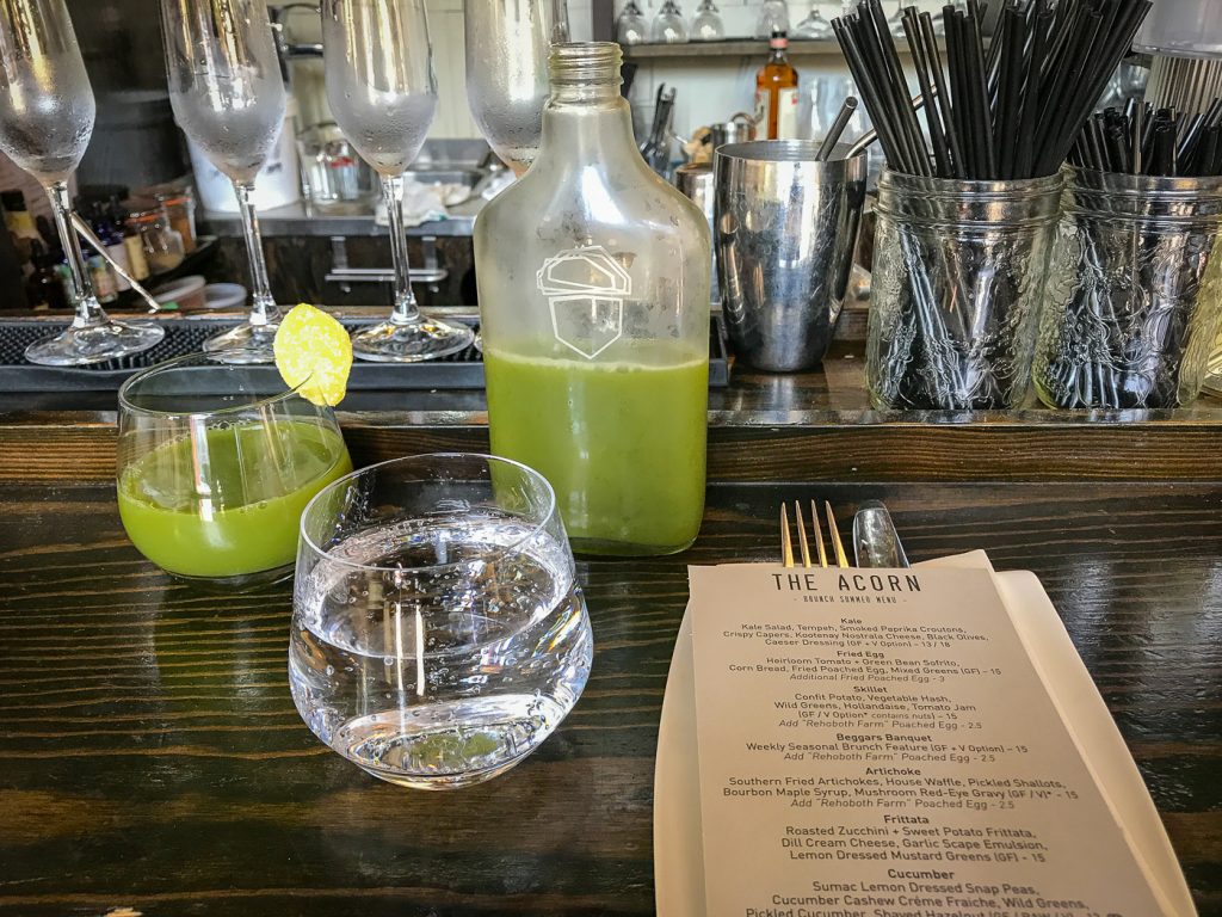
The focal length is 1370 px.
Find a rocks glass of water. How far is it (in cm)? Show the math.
Location: (438, 619)
Endpoints: (430, 787), (443, 455)
Span in pixels = sqrt((443 - 430)^2 + (787 - 455)^2) = 332 px
True span: about 11.9 cm
Depth = focal length * true span / span in pixels = 1370 * 11.9 / 332 = 49.1 cm
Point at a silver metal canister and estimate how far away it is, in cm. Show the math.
Location: (784, 246)
Endpoints: (777, 370), (790, 141)
Span in pixels = sqrt((790 - 777)^2 + (370 - 141)^2) = 229 px
True span: about 13.1 cm
Depth = focal length * true span / span in pixels = 1370 * 13.1 / 229 = 78.4 cm
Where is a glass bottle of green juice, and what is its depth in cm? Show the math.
Location: (599, 321)
Endpoints: (569, 47), (624, 553)
Span in pixels = sqrt((624 - 569)^2 + (553 - 47)^2) = 509 px
True span: about 22.0 cm
Depth = focal length * true span / span in pixels = 1370 * 22.0 / 509 = 59.2 cm
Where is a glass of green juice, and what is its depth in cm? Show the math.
Location: (220, 468)
Endpoints: (191, 356), (252, 586)
Span in pixels = sqrt((252 - 191)^2 + (586 - 356)^2) = 238 px
True span: about 10.3 cm
Depth = focal length * true span / span in pixels = 1370 * 10.3 / 238 = 59.3 cm
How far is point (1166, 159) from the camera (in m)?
0.65
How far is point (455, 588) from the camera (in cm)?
47.8
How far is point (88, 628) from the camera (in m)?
0.59
